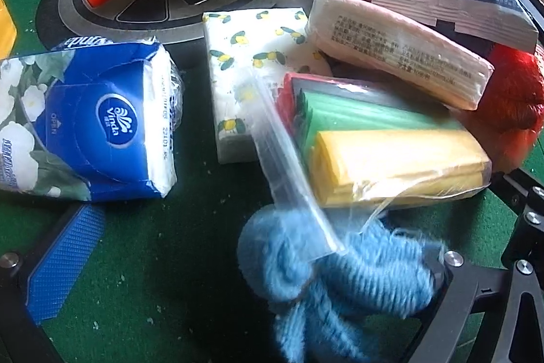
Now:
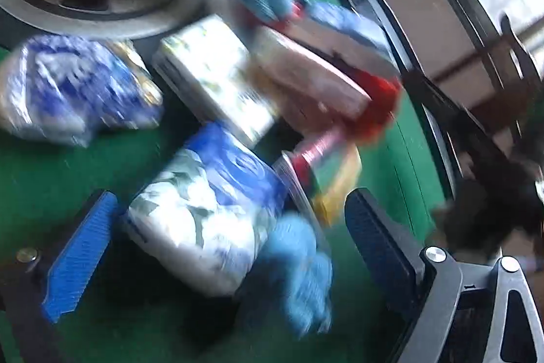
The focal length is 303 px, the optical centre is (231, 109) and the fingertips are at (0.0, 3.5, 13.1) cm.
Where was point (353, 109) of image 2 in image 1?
[465, 85]
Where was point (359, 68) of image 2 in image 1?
[477, 35]
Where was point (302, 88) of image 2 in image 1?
[371, 56]
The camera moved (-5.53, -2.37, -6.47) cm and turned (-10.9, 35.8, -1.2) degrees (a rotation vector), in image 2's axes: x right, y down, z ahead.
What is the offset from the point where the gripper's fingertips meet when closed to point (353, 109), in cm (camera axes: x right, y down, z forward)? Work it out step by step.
In image 1: (465, 85)
Lens distortion: too large to triangulate
Depth ≈ 18.6 cm
Right of the camera ≈ 8.0 cm
Down from the camera ≈ 0.0 cm
From the fingertips = (right, down, depth) - fingertips = (8.0, 0.0, 18.6) - (0.0, 3.5, 13.1) = (8.0, -3.5, 5.5) cm
Between the fingers? no
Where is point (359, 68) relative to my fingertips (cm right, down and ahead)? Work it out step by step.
In image 1: (477, 35)
Lens distortion: too large to triangulate
Depth ≈ 19.8 cm
Right of the camera ≈ 9.1 cm
Down from the camera ≈ -2.9 cm
From the fingertips = (right, down, depth) - fingertips = (9.1, -2.9, 19.8) - (0.0, 3.5, 13.1) = (9.1, -6.4, 6.7) cm
Between the fingers? no
